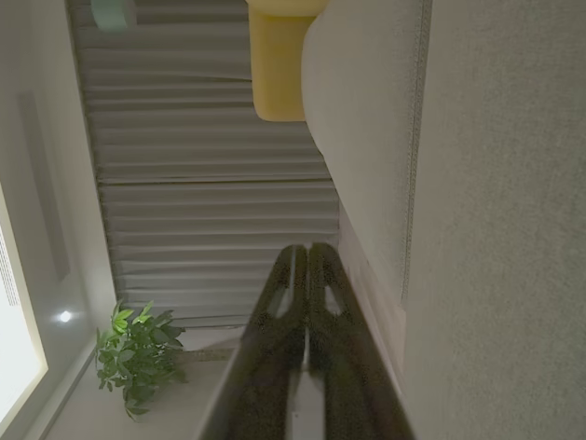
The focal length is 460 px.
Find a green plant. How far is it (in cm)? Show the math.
Pixel: (139, 346)
Edge pixels: (137, 315), (143, 413)
Size in pixels = √((143 - 137)² + (413 - 315)²) = 98 px
Physical size ≈ 70.2 cm
Depth = focal length × physical size / size in pixels = 460 × 70.2 / 98 = 329.5 cm
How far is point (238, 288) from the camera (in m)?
4.102
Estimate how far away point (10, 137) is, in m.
3.072
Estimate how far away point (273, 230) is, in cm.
393.5
